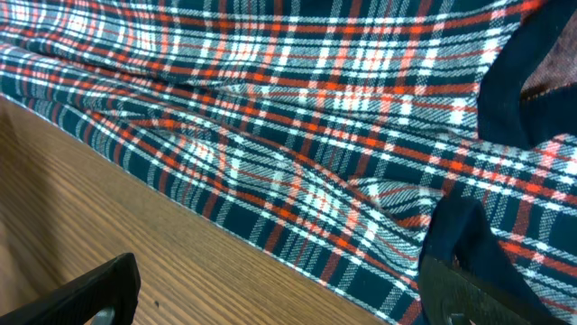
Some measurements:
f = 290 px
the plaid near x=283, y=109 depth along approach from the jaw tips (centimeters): 12.8
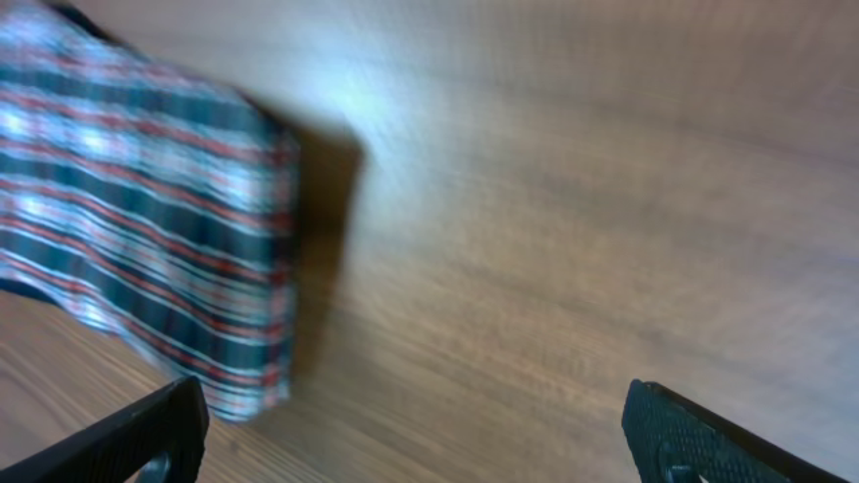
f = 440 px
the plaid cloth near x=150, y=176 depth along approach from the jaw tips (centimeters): 21.7
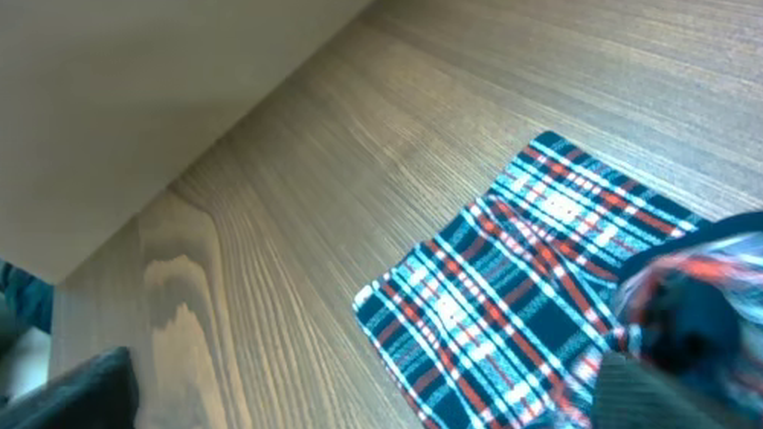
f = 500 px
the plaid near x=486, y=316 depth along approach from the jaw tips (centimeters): 15.3
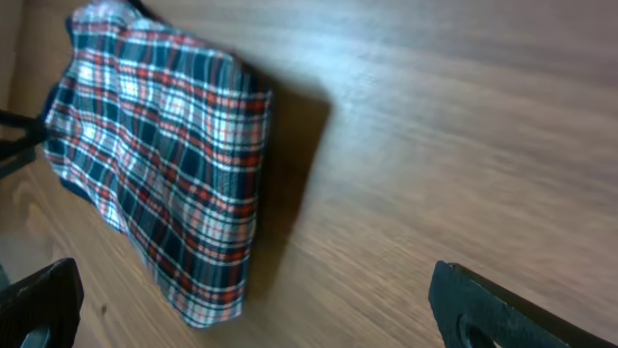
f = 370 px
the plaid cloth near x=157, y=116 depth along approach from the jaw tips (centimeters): 24.3
